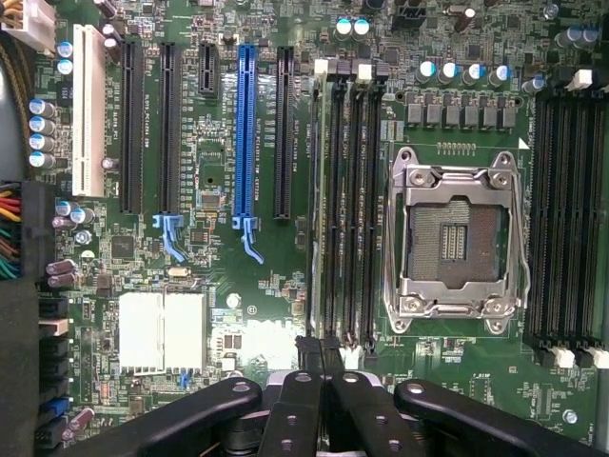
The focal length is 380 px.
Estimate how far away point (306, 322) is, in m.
0.210
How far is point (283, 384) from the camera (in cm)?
10.4
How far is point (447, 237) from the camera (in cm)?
20.8
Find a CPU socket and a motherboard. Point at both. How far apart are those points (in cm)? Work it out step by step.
CPU socket: pixel (455, 261), depth ≈ 20.8 cm
Motherboard: pixel (276, 171), depth ≈ 20.4 cm
Gap in the image plane ≈ 11.1 cm
Depth gap = 20.8 − 20.4 = 0.4 cm
Distance = √(gap in the image plane² + depth gap²) = √(11.1² + 0.4²) = 11.1 cm
